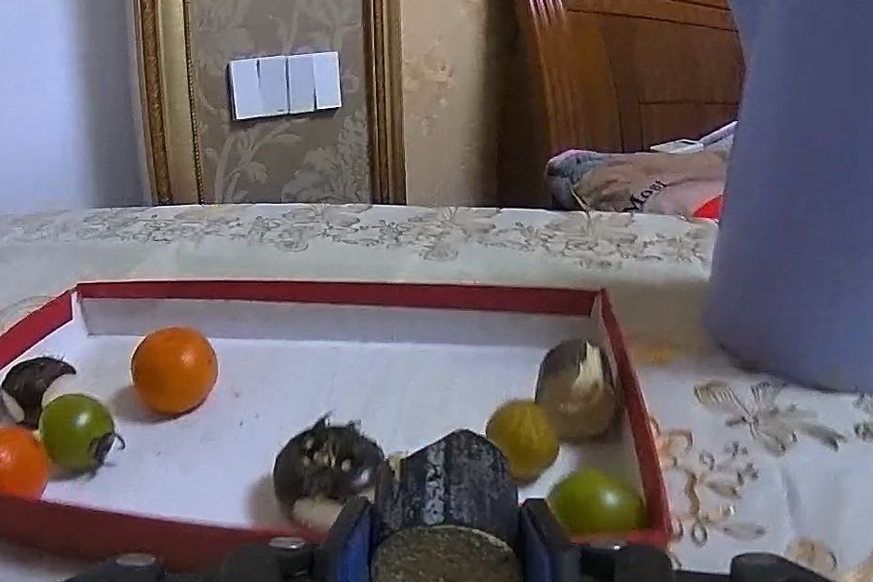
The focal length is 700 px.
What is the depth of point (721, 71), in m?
1.399
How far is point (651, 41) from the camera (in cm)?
126.4
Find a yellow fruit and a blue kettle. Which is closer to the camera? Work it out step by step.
Yellow fruit: at (518, 427), depth ≈ 25.9 cm
Blue kettle: at (839, 250), depth ≈ 30.8 cm
Compare the depths: 25.9 < 30.8
Closer: yellow fruit
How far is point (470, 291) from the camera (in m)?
0.360
